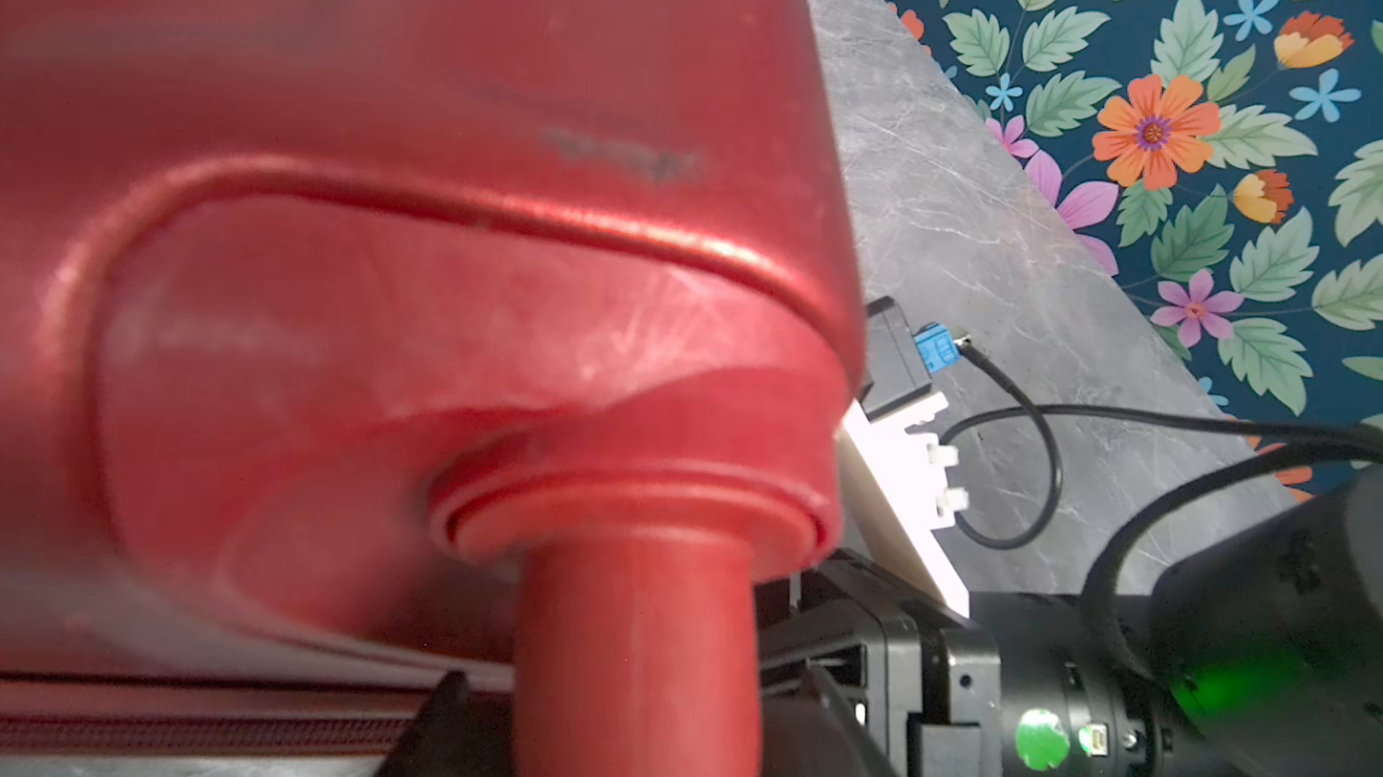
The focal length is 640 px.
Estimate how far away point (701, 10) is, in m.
0.07
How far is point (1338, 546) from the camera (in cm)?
13.1
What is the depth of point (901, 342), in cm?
19.9
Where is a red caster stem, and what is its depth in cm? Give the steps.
Position in the image: (632, 656)
Endpoints: (513, 718), (760, 718)
Size in pixels = 760 - 513 = 247 px
Real size: about 2.4 cm
Distance from the camera = focal length * real size / size in pixels = 640 * 2.4 / 247 = 6.2 cm
